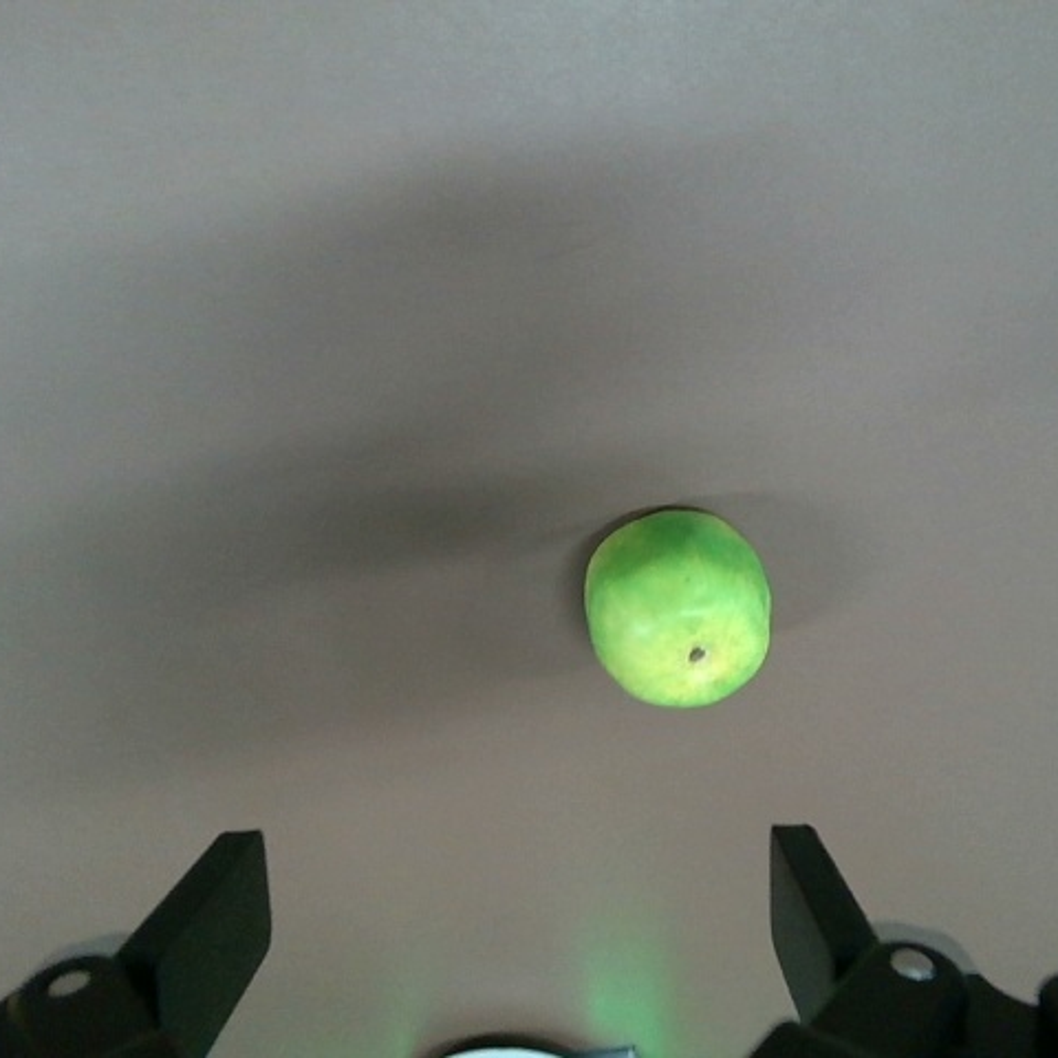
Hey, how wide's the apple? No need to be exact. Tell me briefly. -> About 0.08 meters across.
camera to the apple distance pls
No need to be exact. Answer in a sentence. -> The camera is 0.34 meters from the apple.
